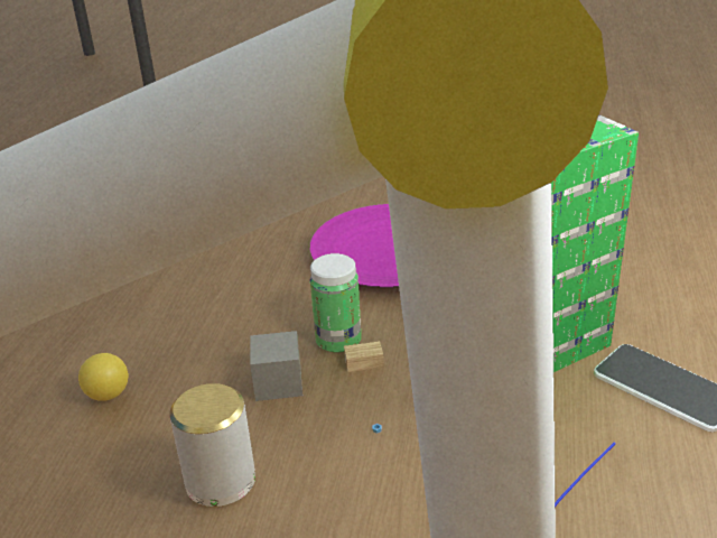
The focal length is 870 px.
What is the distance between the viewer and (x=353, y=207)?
1.449m

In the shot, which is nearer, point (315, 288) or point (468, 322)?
point (468, 322)

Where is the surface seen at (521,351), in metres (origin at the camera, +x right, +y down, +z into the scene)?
(0.076, 0.038, 0.402)

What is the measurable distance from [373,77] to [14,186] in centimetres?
15.3

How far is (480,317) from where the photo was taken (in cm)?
38.7

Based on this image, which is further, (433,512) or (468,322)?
(433,512)

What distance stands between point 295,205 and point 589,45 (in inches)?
5.21

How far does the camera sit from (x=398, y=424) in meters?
1.001

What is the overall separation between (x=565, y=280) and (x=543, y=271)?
621mm

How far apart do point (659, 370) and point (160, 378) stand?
0.612 m

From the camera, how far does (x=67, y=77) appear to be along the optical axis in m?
2.056

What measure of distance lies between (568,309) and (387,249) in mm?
373

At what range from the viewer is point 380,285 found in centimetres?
121.0

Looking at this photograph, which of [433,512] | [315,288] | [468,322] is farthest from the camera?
[315,288]

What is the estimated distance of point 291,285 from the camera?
4.134 ft

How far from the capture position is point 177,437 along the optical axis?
34.28 inches

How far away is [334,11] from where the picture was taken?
0.341 meters

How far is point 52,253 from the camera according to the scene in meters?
0.354

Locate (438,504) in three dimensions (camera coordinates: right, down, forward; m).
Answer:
(0.044, 0.128, 0.473)

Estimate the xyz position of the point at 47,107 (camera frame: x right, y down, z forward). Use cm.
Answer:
(-66.8, -34.8, 190.3)

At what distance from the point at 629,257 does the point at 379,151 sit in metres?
1.030

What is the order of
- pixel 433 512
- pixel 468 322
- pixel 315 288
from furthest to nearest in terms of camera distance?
pixel 315 288
pixel 433 512
pixel 468 322
